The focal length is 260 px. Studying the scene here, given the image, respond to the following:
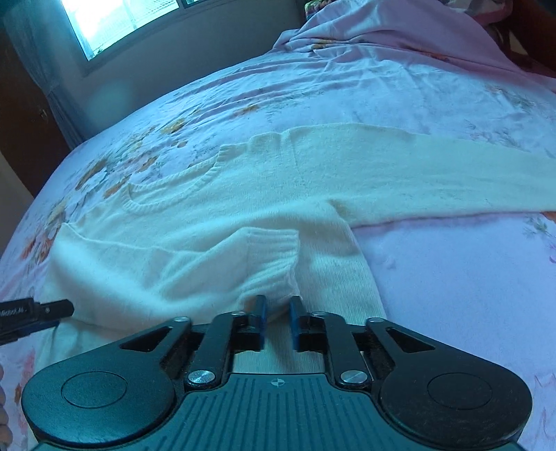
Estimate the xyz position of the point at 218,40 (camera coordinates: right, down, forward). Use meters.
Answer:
(-0.389, -1.334, 1.320)

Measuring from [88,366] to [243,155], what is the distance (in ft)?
0.97

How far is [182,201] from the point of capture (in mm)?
291

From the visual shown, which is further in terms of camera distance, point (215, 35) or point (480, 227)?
point (215, 35)

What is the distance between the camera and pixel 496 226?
154 millimetres

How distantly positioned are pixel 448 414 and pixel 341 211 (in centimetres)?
17.8

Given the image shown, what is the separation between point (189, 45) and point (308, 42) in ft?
3.78

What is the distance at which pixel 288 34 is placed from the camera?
748 mm

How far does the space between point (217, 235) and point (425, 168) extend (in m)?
0.21

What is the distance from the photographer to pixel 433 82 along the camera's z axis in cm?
34.1

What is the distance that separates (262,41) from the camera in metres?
1.37

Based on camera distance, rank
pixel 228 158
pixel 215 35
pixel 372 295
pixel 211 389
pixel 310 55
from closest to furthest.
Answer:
pixel 211 389 < pixel 372 295 < pixel 228 158 < pixel 310 55 < pixel 215 35

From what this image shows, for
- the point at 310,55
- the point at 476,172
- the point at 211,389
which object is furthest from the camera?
the point at 310,55

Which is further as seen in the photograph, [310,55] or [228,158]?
[310,55]

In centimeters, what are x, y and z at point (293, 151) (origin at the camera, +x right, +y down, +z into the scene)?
(1.9, -10.1, 28.4)

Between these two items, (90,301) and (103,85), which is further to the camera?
(103,85)

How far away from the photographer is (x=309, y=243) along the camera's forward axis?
0.19 metres

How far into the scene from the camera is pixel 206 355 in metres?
0.07

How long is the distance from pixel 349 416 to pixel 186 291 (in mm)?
162

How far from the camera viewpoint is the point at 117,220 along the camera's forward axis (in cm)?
30.9

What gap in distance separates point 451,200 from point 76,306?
380mm

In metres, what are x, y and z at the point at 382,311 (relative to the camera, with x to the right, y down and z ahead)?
(0.065, 0.044, 0.145)

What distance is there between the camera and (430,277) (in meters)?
0.15
